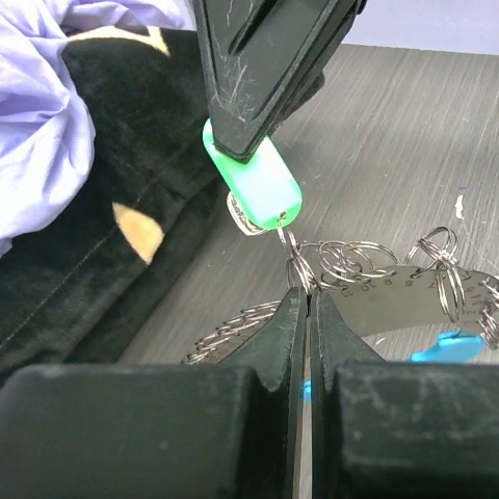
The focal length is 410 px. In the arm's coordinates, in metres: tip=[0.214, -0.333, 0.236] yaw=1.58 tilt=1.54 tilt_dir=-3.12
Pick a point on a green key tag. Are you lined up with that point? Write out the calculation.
Green key tag: at (264, 187)
Spot straight below the gripper: (363, 438)
Gap right in the image ≈ -0.010 m
Gap up in the image ≈ 0.030 m
Image right, in the arm's axes = (cos(yaw), sin(yaw)) = (cos(1.58), sin(1.58)) = (-0.009, 1.000)
Image up, in the arm's axes = (-sin(yaw), cos(yaw)) = (-1.000, -0.009)
Move = gap right × image right + gap up × image up = -0.010 × (-0.009, 1.000) + 0.030 × (-1.000, -0.009) = (-0.030, -0.010) m
New position = tip + move = (0.214, -0.333) + (-0.030, -0.010) = (0.184, -0.343) m
Distance to move = √((-0.030)² + (-0.010)²) = 0.032 m
Lined up (within 0.02 m)? 0.032 ≥ 0.02, so no
